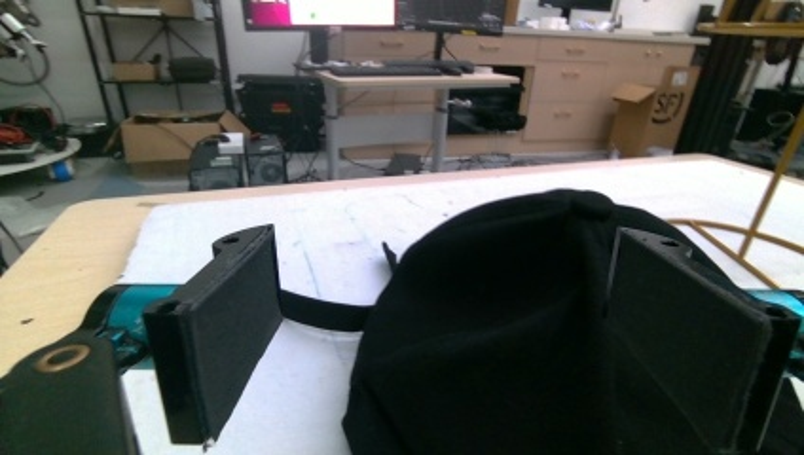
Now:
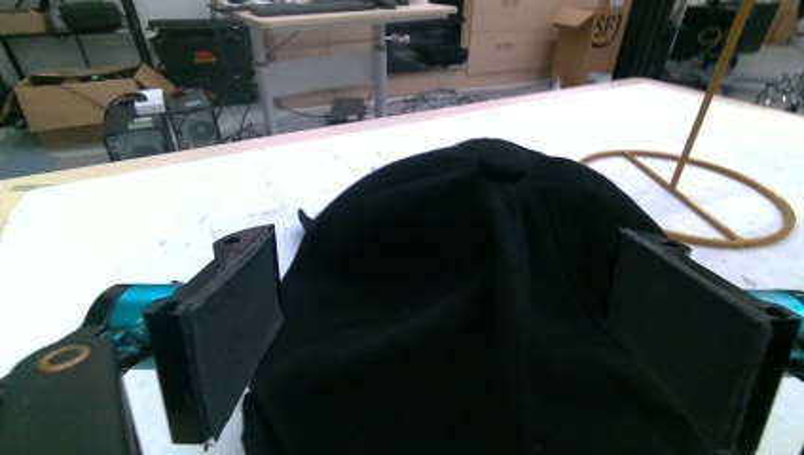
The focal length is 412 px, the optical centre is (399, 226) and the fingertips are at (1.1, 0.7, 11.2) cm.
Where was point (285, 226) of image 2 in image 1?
[368, 256]
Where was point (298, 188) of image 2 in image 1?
[379, 225]
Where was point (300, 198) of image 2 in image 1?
[381, 233]
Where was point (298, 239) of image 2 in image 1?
[385, 268]
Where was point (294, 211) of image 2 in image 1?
[378, 243]
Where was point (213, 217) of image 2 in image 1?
[305, 242]
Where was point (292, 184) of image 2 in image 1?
[373, 222]
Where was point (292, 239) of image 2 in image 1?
[378, 269]
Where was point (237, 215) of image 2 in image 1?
[326, 242]
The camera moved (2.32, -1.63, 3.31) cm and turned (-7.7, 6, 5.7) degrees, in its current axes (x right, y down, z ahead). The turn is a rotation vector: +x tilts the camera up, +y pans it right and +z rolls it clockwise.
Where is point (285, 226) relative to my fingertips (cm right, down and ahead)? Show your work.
In image 1: (368, 256)
Lens distortion: small
Corrected for the turn = (368, 256) rotated by (7.7, -6, -5.7) degrees = (325, 206)
Shift in x = 325 − 285 = 40 px
Pixels from centre = 325 − 399 = -74 px
Depth = (focal length × move right − pixels from centre × move ahead) ÷ shift = (412 × 2.32 − (-74) × 3.31) ÷ 40 = (955.84 − (-244.94)) ÷ 40 = 1200.78 ÷ 40 = 30.0 cm
Right of the camera = (x − centre x) × depth ÷ focal length = (285 − 399) × 30.0 ÷ 412 = -8.3 cm
Down from the camera = (y − centre y) × depth ÷ focal length = (226 − 226) × 30.0 ÷ 412 = 0.0 cm
From the fingertips = (right, down, depth) − fingertips = (-8.3, 0.0, 30.0) − (1.1, 0.7, 11.2) = (-9.4, -0.7, 18.8) cm
If I closed now, would that point be between the fingertips? no
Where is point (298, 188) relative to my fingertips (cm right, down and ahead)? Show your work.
In image 1: (379, 225)
Lens distortion: small
Corrected for the turn = (379, 225) rotated by (7.7, -6, -5.7) degrees = (332, 173)
Shift in x = 332 − 298 = 34 px
Pixels from centre = 332 − 399 = -67 px
Depth = (focal length × move right − pixels from centre × move ahead) ÷ shift = (412 × 2.32 − (-67) × 3.31) ÷ 34 = (955.84 − (-221.77)) ÷ 34 = 1177.61 ÷ 34 = 34.6 cm
Right of the camera = (x − centre x) × depth ÷ focal length = (298 − 399) × 34.6 ÷ 412 = -8.5 cm
Down from the camera = (y − centre y) × depth ÷ focal length = (188 − 226) × 34.6 ÷ 412 = -3.2 cm
From the fingertips = (right, down, depth) − fingertips = (-8.5, -3.2, 34.6) − (1.1, 0.7, 11.2) = (-9.6, -3.9, 23.4) cm
If I closed now, would that point be between the fingertips? no
